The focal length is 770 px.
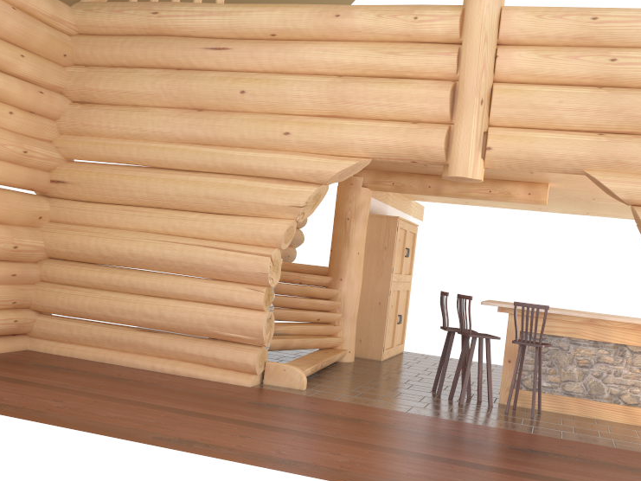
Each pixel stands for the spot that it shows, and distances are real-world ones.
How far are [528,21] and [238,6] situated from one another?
11.1 feet

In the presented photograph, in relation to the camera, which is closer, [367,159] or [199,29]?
[367,159]

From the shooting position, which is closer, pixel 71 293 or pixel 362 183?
pixel 71 293

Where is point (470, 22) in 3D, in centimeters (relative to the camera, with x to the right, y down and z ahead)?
(160, -232, 824)

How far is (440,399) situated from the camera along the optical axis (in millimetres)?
9441

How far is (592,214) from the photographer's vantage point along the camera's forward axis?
15.0 metres

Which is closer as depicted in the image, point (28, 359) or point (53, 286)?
point (28, 359)

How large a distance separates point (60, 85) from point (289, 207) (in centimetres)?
340

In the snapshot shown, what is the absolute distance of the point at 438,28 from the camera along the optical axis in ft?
27.8

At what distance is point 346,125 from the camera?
28.5ft

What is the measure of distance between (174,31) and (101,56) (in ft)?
3.37

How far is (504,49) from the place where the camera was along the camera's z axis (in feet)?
27.2

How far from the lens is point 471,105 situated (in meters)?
8.18

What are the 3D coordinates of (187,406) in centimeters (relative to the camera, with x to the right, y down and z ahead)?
(-129, 160, 738)

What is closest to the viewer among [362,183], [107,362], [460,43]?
[460,43]

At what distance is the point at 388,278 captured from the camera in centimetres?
1267

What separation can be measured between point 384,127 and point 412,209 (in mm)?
8343

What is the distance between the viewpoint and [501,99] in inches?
322

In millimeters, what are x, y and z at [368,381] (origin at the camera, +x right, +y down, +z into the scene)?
(635, 1888, 10182)

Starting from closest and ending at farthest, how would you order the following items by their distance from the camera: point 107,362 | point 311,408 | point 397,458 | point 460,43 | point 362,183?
point 397,458 < point 311,408 < point 460,43 < point 107,362 < point 362,183

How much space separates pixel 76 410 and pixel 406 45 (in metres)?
5.19

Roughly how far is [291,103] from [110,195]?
103 inches

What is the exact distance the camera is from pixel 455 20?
27.6 ft
